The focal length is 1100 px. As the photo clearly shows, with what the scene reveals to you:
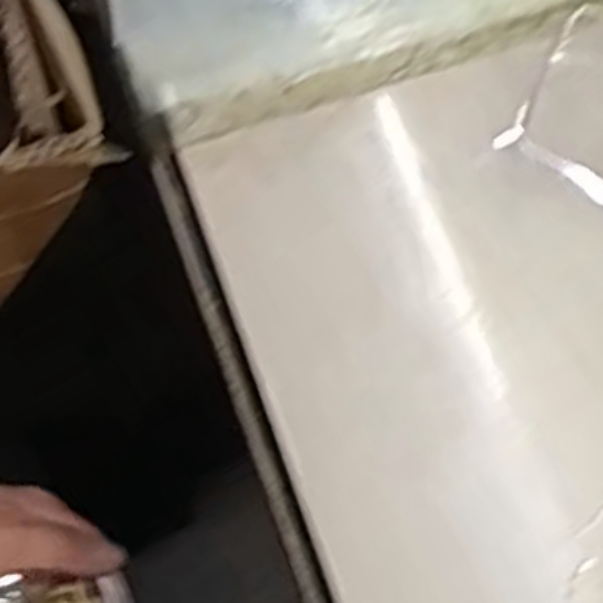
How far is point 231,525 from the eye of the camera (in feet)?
3.240

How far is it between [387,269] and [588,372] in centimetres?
7.8

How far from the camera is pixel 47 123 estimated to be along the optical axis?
0.412m

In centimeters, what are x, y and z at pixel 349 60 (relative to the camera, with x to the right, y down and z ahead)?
(1.8, -9.0, 41.1)

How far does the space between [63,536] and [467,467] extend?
0.210 meters

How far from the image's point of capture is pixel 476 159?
406mm

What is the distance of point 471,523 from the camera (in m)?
0.382

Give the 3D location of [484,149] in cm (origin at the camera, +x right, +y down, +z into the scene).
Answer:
(6.6, -5.5, 40.5)

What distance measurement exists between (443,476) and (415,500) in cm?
1.3

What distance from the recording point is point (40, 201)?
17.81 inches

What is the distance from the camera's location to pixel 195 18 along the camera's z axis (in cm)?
40.8

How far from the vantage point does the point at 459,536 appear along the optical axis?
38.1cm

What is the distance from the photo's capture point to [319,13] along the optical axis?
413 mm

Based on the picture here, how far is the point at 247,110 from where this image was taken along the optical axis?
40.4cm

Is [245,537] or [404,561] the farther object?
[245,537]

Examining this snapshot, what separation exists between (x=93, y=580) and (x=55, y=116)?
232 mm

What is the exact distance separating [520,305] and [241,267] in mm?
99

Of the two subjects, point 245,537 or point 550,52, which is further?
point 245,537

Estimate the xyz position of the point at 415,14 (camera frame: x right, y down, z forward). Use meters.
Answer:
(0.043, -0.108, 0.417)

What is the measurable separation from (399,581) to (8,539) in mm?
197
